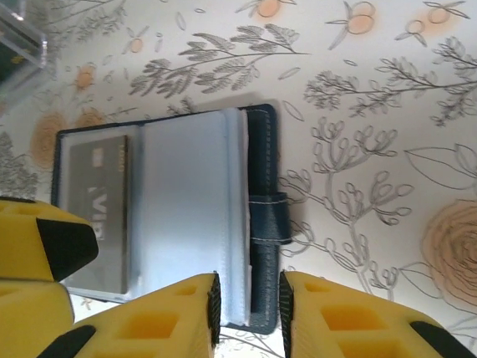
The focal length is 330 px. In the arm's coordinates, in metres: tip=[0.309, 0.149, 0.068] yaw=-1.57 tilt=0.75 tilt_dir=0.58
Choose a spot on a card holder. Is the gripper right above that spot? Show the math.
Card holder: at (269, 208)
Where the gripper would land: (306, 262)
Gap right in the picture ≈ -0.012 m
Gap up in the picture ≈ 0.024 m
Picture right, in the arm's axes = (cos(yaw), sin(yaw)) = (cos(-1.57), sin(-1.57)) = (0.001, -1.000)
Picture up, in the arm's axes = (-sin(yaw), cos(yaw)) = (1.000, 0.001)
Move = gap right × picture right + gap up × picture up = -0.012 × (0.001, -1.000) + 0.024 × (1.000, 0.001) = (0.024, 0.012) m
Target = tip + move = (0.309, 0.149) + (0.024, 0.012) = (0.333, 0.161) m
Distance to move = √(0.024² + 0.012²) = 0.027 m
Lined up (within 0.02 m)? 0.027 ≥ 0.02, so no
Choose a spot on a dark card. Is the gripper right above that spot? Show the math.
Dark card: at (98, 179)
Where the gripper would land: (306, 262)
Gap right in the picture ≈ -0.119 m
Gap up in the picture ≈ 0.043 m
Picture right, in the arm's axes = (cos(yaw), sin(yaw)) = (cos(-1.57), sin(-1.57)) = (0.001, -1.000)
Picture up, in the arm's axes = (-sin(yaw), cos(yaw)) = (1.000, 0.001)
Move = gap right × picture right + gap up × picture up = -0.119 × (0.001, -1.000) + 0.043 × (1.000, 0.001) = (0.043, 0.119) m
Target = tip + move = (0.309, 0.149) + (0.043, 0.119) = (0.352, 0.268) m
Distance to move = √(0.043² + 0.119²) = 0.127 m
Lined up (within 0.02 m)? 0.127 ≥ 0.02, so no
